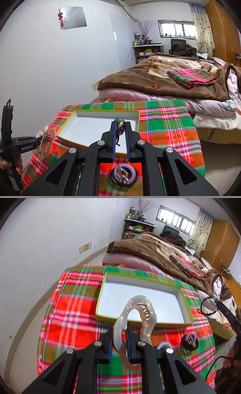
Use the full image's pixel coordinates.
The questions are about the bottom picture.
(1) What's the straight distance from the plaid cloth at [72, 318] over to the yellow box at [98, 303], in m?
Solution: Roughly 0.073m.
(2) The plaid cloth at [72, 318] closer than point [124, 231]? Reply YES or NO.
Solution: YES
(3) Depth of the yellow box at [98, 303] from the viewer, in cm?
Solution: The camera is 20.7cm from the yellow box at [98, 303].
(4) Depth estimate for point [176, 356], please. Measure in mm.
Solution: The depth is 56mm.
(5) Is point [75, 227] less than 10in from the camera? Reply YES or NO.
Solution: NO
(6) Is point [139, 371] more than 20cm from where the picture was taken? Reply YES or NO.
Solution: NO
